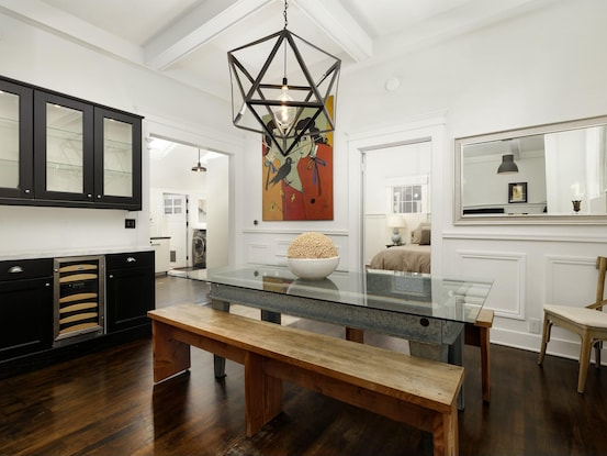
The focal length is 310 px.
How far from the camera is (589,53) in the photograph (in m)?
2.48

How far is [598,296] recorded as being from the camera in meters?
2.37

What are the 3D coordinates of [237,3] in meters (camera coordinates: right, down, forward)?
(-0.56, -1.92, 2.68)

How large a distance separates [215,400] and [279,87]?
208cm

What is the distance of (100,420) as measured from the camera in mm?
1863

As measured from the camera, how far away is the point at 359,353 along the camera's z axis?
5.07ft

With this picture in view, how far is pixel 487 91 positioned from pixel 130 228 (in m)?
4.04

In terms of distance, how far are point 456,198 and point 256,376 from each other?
258 cm

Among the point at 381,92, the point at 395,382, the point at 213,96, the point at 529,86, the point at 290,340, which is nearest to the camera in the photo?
the point at 395,382

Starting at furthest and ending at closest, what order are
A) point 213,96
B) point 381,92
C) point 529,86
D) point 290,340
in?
point 213,96, point 381,92, point 529,86, point 290,340

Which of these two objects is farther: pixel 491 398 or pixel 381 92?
pixel 381 92

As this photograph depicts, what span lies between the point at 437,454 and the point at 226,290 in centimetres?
157

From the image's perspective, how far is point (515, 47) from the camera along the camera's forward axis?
282cm

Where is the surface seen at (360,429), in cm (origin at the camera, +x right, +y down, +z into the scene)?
(32, 112, 172)

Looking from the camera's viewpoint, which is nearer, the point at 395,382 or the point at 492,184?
the point at 395,382

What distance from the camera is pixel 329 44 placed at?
11.6ft

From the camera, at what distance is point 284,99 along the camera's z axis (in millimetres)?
1987

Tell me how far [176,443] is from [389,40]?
13.2ft

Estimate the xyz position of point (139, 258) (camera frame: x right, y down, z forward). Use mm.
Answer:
(-1683, 317, 3265)

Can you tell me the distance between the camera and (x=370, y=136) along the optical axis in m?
3.71

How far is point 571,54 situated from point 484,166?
1.10 metres

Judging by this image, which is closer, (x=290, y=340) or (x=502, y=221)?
(x=290, y=340)

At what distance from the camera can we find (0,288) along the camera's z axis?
2.42m
